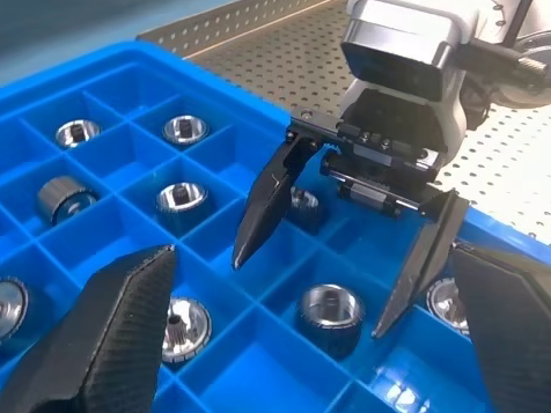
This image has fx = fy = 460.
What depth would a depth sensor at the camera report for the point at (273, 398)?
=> 0.212 meters.
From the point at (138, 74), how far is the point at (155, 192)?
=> 0.127 meters.
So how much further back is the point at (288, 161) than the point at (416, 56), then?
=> 0.074 meters.
